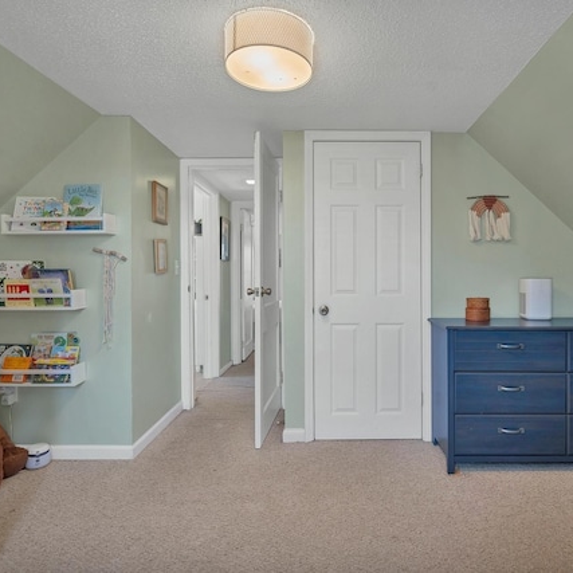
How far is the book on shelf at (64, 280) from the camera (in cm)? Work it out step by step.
Edges: (39, 268), (74, 288)
Real size ≈ 23.6 cm
Size in the image = √((74 - 39)² + (288 - 268)²) = 40 px
Focal length ≈ 420 px
Depth = focal length × real size / size in the image = 420 × 23.6 / 40 = 247.8 cm
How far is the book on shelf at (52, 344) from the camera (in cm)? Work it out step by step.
Edges: (32, 345), (80, 346)
Real size ≈ 28.8 cm
Size in the image = √((80 - 32)² + (346 - 345)²) = 48 px
Depth = focal length × real size / size in the image = 420 × 28.8 / 48 = 252.0 cm
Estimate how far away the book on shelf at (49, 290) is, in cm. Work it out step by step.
Edges: (29, 292), (70, 292)
Real size ≈ 23.0 cm
Size in the image = 70 - 29 = 41 px
Depth = focal length × real size / size in the image = 420 × 23.0 / 41 = 235.6 cm
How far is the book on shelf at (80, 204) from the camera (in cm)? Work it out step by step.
Edges: (83, 183), (83, 230)
Real size ≈ 27.9 cm
Size in the image = 230 - 183 = 47 px
Depth = focal length × real size / size in the image = 420 × 27.9 / 47 = 249.3 cm
